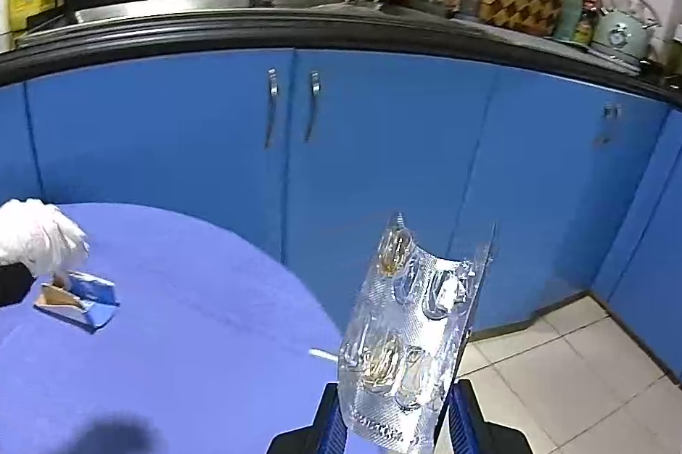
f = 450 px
Planning a pinch grasp on the silver blister pack located at 407,330: how wide is it? In cm, please.
=> 3.5 cm
What distance is the silver blister pack located at 407,330 from the camera at? In cm, please.
=> 13.4 cm
